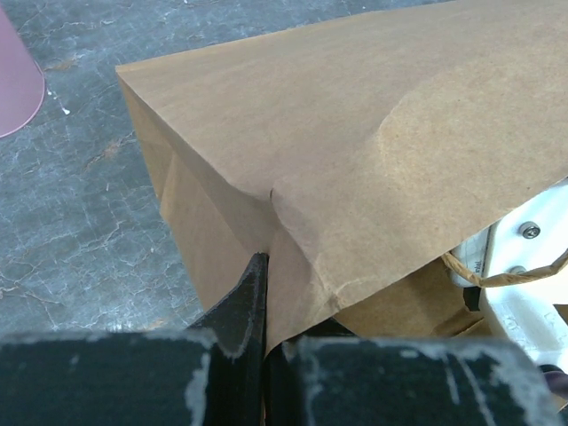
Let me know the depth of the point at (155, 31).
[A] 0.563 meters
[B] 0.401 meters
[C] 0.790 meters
[B] 0.401 meters
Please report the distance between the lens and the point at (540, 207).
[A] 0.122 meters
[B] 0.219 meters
[A] 0.122 meters
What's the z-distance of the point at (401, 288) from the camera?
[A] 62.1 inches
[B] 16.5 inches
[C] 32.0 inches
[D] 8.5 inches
[D] 8.5 inches
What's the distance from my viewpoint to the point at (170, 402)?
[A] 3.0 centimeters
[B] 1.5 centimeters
[A] 3.0 centimeters
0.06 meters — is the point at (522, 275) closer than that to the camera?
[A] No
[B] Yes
[A] No
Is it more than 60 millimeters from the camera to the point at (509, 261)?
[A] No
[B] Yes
[B] Yes
